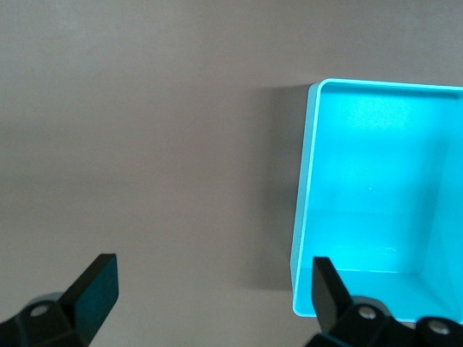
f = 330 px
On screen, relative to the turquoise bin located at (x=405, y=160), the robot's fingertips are lower.
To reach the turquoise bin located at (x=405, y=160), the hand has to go right.
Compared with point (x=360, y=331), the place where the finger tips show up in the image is higher.
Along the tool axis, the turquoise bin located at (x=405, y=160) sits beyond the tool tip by 0.342 m.
